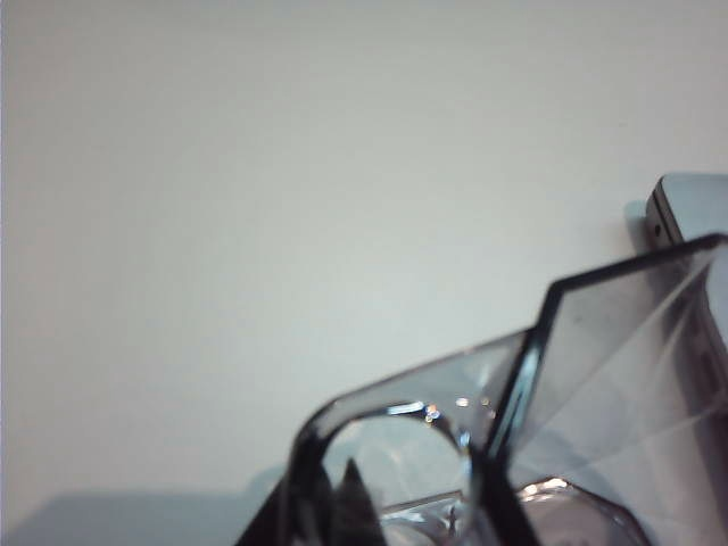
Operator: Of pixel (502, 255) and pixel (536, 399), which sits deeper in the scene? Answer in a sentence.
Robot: Pixel (502, 255) is farther.
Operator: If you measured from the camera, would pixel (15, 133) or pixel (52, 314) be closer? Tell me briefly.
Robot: Looks like pixel (52, 314).
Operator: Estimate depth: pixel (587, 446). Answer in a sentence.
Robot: I'd estimate 16.1 cm.
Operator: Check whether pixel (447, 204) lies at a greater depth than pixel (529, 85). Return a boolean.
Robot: False
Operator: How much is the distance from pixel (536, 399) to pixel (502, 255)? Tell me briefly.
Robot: Around 6.4 cm, point to point.
